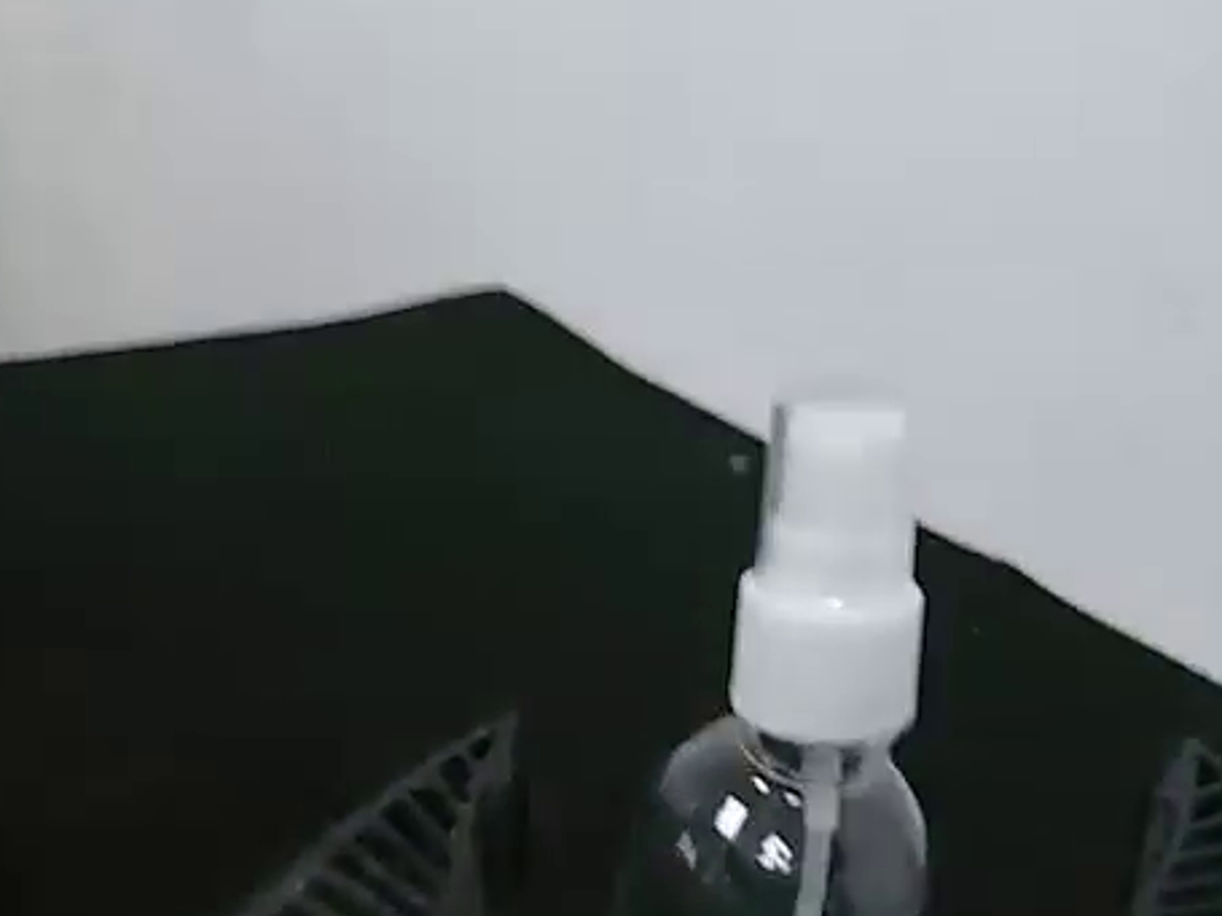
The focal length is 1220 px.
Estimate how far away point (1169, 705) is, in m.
0.362
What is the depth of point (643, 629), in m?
0.339
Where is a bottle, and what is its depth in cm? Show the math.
Pixel: (777, 863)
Endpoints: (658, 784), (925, 875)
Span in the image = sqrt((925 - 658)^2 + (875 - 784)^2) = 282 px
Real span ≈ 3.8 cm
Depth = focal length * real span / span in the image = 1220 * 3.8 / 282 = 16.4 cm
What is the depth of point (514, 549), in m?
0.363
